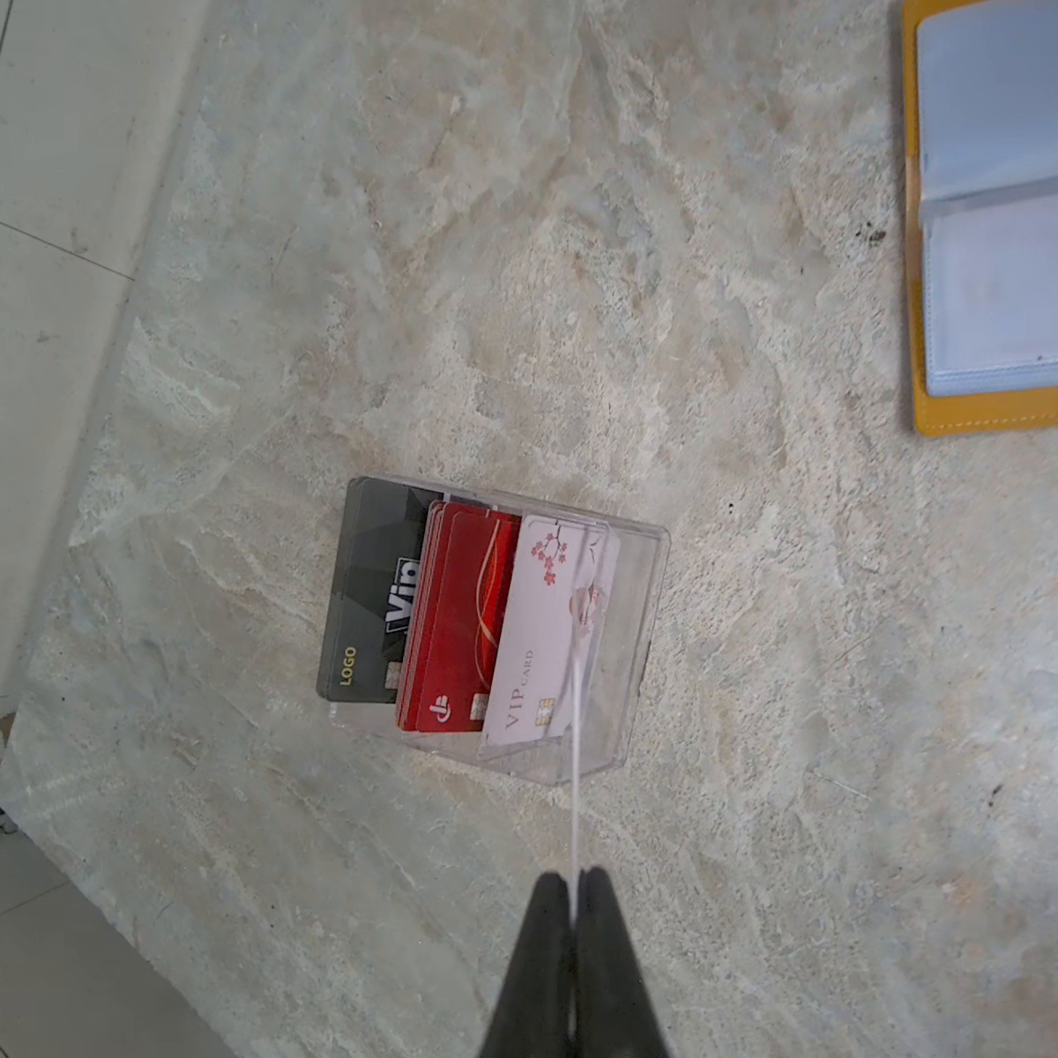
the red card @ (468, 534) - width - 1.4 inches
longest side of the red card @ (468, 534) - 3.4 inches
